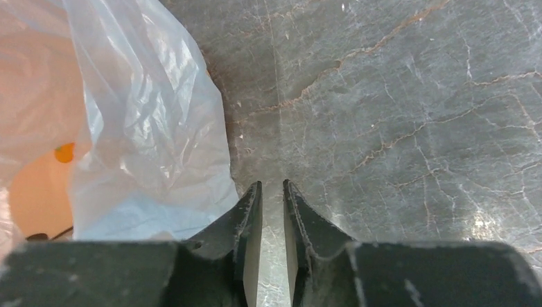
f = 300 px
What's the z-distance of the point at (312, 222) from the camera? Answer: 9cm
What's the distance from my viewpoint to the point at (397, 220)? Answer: 16cm
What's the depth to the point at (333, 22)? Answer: 18cm
